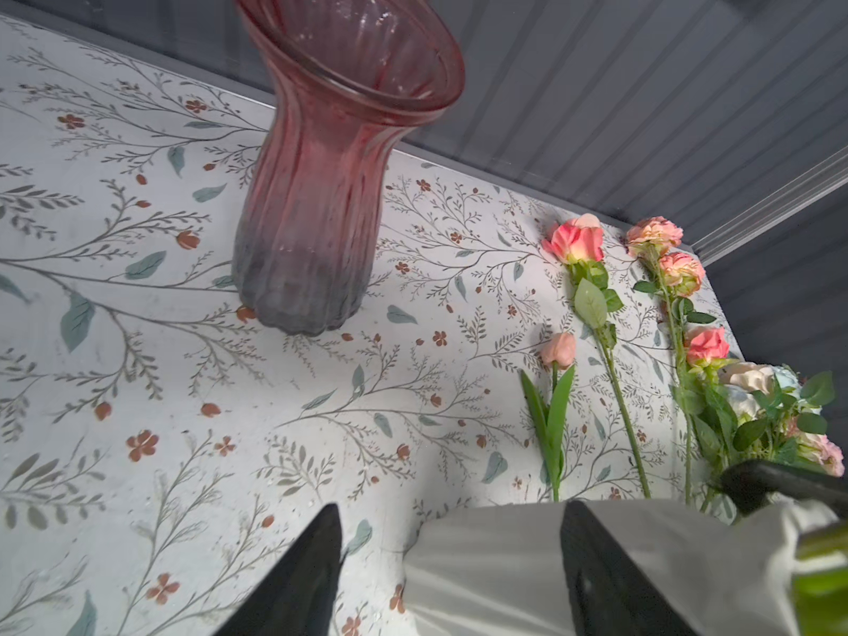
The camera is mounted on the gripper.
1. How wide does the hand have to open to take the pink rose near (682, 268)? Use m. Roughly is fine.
A gripper closing on the pink rose near (682, 268) needs an opening of about 0.06 metres.
